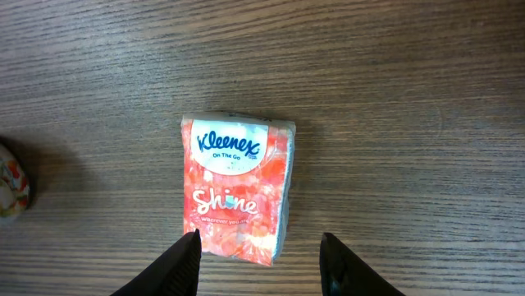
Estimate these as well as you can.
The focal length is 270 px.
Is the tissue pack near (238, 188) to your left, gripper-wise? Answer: yes
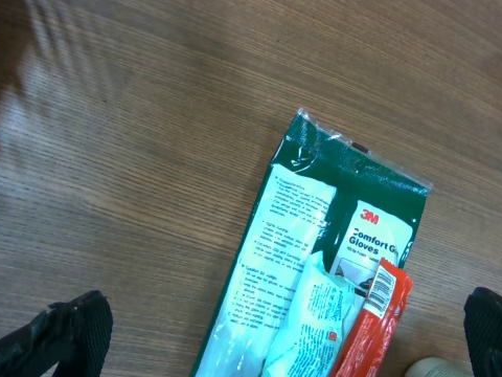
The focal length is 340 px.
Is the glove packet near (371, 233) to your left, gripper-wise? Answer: no
